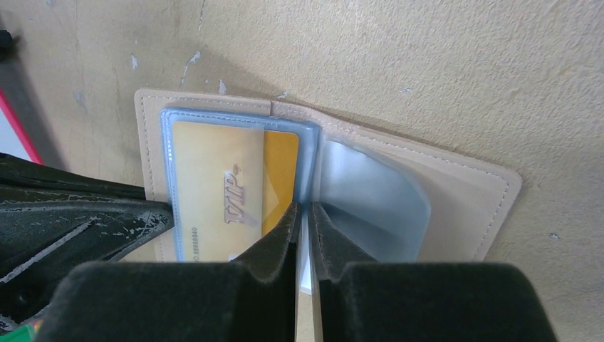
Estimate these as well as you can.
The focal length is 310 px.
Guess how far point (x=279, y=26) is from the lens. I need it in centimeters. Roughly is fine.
Its depth is about 13 centimeters.
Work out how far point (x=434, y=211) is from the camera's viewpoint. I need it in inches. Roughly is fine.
5 inches, roughly.
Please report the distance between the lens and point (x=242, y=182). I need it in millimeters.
Maybe 139 millimeters.
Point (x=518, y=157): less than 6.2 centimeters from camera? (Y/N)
N
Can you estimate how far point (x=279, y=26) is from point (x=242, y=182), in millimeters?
roughly 68 millimeters
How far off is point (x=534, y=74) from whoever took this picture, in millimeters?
Close to 92 millimeters.
